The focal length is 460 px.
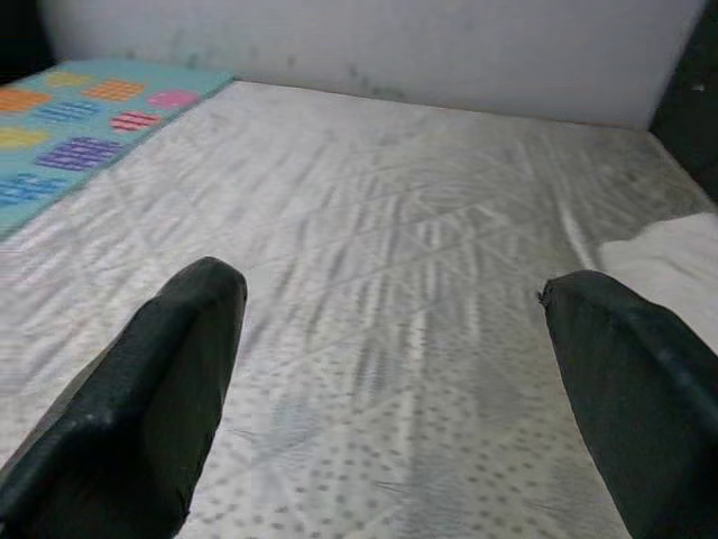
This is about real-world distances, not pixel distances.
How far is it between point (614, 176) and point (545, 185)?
18.6 cm

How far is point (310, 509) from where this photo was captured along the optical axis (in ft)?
1.39

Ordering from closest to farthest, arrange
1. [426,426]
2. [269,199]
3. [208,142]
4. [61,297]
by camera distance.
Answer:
1. [426,426]
2. [61,297]
3. [269,199]
4. [208,142]

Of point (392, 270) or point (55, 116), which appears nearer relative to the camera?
point (392, 270)

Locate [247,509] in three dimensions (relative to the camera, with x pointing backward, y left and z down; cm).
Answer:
(-41.9, 10.2, 22.2)

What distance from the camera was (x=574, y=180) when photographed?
100.1 centimetres

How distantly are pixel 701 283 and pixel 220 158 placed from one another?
84.5 centimetres

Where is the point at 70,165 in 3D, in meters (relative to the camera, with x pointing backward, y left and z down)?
(-0.903, 0.569, -0.197)

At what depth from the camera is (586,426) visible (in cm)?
8.7

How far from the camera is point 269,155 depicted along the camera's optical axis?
3.231ft

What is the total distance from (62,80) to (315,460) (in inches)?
50.76

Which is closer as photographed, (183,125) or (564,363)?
(564,363)

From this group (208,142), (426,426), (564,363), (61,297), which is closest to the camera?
(564,363)

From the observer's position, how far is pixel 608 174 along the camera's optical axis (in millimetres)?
1031

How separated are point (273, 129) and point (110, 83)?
1.726ft

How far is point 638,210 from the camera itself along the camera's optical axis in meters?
0.91

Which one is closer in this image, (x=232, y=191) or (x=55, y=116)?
(x=232, y=191)

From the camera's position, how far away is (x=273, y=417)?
49.5 centimetres

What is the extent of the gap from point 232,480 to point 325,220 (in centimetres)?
46.4

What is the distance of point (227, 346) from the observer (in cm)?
9.0

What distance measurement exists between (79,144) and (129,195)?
0.27 m

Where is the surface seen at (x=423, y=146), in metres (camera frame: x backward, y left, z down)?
(-1.082, -0.152, -0.281)

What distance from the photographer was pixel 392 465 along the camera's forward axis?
46.2 cm
